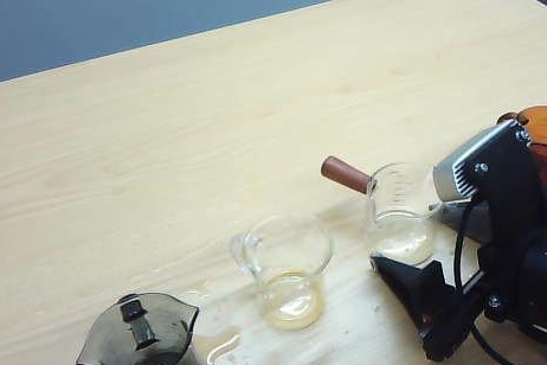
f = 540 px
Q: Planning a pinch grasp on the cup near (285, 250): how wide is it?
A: 6.6 cm
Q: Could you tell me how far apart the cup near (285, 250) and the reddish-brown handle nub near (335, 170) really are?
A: 7.6 cm
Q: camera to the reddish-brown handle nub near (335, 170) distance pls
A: 43.5 cm
